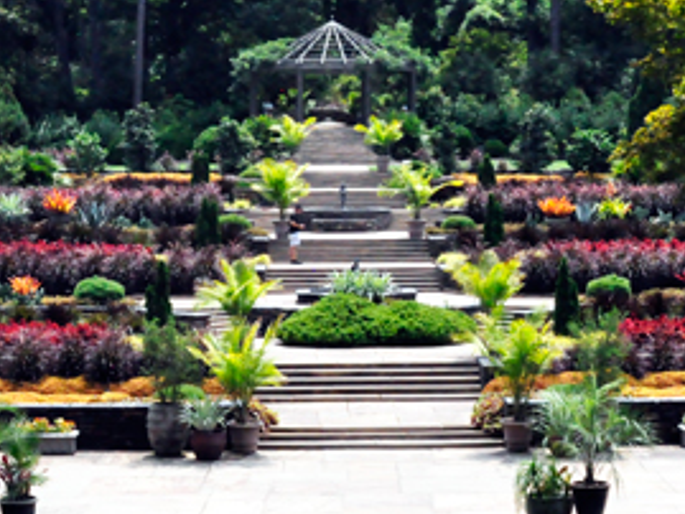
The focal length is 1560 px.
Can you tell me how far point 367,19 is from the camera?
68052 millimetres

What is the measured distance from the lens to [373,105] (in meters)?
59.1

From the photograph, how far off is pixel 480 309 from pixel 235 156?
68.8 ft

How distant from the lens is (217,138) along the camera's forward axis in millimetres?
49691

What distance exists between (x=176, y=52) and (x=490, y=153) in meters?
19.4

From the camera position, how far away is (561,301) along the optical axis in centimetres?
2577

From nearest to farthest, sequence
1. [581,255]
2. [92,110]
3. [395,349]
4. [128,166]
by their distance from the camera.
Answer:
1. [395,349]
2. [581,255]
3. [128,166]
4. [92,110]

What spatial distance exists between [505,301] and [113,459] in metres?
8.75

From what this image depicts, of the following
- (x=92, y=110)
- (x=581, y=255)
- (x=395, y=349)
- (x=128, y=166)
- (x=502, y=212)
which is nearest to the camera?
(x=395, y=349)

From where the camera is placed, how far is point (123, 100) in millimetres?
63499

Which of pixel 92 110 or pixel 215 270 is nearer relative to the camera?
pixel 215 270

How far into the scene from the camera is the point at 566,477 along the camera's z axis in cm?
1666

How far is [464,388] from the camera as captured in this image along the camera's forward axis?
24.3 m

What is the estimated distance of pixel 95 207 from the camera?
127 ft

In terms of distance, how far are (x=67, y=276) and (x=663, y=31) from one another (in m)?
21.1

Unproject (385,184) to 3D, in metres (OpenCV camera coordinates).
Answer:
(1.28, -2.13, 45.93)

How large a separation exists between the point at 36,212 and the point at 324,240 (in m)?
7.89

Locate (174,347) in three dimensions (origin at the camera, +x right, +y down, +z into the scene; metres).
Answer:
(-2.26, 1.23, 21.32)

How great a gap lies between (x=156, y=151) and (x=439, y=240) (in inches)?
703

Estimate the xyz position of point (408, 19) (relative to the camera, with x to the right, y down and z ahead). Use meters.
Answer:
(3.07, -10.96, 72.17)

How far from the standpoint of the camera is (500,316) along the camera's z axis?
27045 mm

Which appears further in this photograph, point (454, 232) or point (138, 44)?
point (138, 44)

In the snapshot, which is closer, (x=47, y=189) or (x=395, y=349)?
(x=395, y=349)
